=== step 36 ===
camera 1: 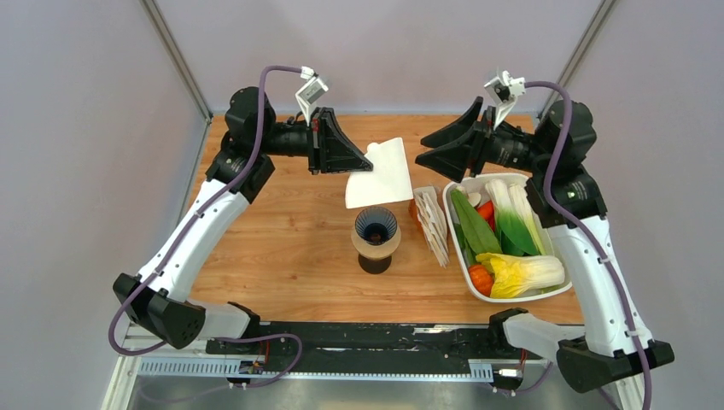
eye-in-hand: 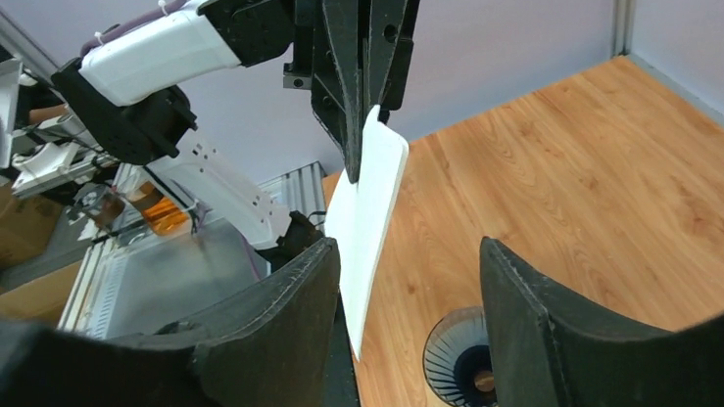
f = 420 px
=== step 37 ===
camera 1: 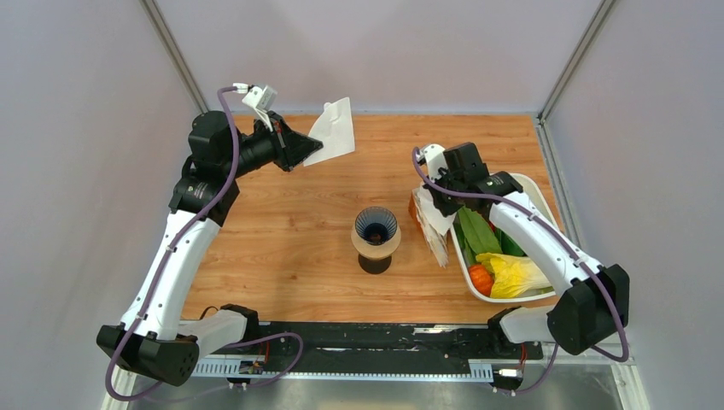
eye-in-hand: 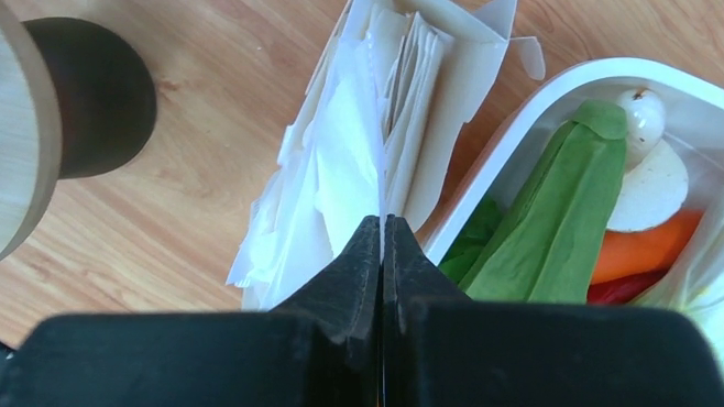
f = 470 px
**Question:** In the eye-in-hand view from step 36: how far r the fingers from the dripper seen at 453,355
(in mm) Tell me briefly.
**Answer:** The fingertips are 319 millimetres from the dripper seen at 453,355.

